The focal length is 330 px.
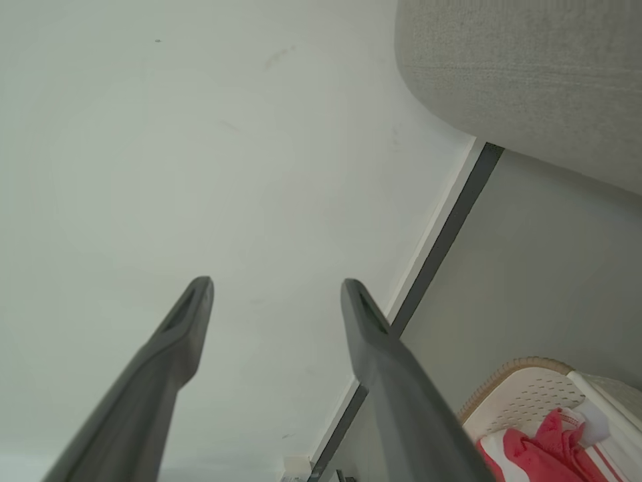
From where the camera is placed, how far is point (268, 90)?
498mm

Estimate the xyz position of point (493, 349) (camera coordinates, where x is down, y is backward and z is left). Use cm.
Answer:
(18.3, -57.1, -28.9)

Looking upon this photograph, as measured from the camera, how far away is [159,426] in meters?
0.063

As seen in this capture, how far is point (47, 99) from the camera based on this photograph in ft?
1.405

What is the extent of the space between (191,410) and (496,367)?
0.691 meters

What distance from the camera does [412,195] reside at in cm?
64.0

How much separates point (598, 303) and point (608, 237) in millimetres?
87

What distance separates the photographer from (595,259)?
1.516ft

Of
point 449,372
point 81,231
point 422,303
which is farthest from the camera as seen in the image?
point 422,303

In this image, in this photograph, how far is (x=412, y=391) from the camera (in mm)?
70

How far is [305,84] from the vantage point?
50.9cm

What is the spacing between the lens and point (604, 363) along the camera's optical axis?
0.423 m

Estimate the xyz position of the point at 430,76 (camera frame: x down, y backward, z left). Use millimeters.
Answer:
(-154, -331, -101)

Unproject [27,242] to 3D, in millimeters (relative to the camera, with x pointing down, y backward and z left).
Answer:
(0, -501, 504)

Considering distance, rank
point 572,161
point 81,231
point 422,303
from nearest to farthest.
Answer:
point 572,161, point 81,231, point 422,303

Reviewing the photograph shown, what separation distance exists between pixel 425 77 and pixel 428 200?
1.114ft

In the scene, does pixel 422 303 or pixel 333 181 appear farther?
pixel 422 303

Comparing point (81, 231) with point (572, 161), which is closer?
point (572, 161)

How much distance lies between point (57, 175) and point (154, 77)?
22.0cm

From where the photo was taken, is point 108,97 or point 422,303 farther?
point 422,303

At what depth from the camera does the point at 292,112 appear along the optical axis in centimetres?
52.1

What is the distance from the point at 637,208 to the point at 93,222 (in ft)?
2.544

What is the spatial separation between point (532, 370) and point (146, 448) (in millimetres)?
431
